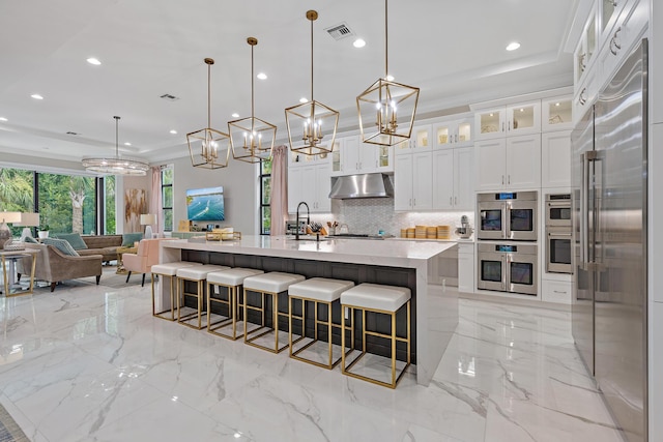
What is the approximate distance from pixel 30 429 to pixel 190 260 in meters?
2.57

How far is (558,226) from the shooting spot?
4227mm

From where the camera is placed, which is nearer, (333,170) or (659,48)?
(659,48)

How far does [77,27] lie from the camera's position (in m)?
2.99

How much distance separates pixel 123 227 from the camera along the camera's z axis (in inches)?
392

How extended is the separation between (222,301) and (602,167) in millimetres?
3482

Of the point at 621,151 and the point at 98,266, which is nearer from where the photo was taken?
the point at 621,151

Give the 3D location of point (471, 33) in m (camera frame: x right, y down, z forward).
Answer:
(1.50, -2.01, 3.51)

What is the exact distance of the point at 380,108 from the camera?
266cm

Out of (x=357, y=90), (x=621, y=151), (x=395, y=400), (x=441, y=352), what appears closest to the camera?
(x=621, y=151)

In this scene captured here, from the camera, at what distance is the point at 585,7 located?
2838mm

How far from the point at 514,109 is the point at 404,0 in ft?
8.10

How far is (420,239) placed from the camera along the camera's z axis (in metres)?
5.36

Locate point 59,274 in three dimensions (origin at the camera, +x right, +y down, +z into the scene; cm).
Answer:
(-457, 91, 552)

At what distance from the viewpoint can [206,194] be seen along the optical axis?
27.7 feet

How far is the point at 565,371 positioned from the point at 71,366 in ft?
13.0

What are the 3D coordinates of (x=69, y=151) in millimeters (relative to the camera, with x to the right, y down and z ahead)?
(-6998, -1857, 8789)

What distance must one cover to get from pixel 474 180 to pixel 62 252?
7.00 metres

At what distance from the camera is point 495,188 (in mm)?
4617

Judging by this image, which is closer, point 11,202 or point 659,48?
point 659,48

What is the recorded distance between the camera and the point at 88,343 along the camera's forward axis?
3.18 m

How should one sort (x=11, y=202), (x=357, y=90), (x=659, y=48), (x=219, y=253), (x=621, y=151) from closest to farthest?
(x=659, y=48) < (x=621, y=151) < (x=219, y=253) < (x=357, y=90) < (x=11, y=202)

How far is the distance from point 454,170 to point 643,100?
3.59 meters
